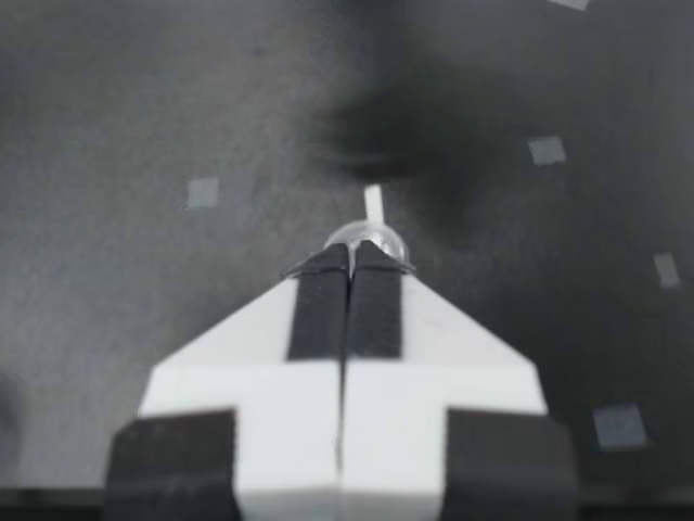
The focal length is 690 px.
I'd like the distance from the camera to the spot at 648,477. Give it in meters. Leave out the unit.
0.330
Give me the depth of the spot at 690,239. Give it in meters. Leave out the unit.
0.389
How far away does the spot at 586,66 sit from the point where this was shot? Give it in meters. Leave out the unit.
0.457
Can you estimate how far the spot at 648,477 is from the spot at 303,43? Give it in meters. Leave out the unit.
0.359
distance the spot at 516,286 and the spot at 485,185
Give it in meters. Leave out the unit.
0.071
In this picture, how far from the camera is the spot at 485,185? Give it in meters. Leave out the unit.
0.423
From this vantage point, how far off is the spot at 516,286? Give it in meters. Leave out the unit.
0.387
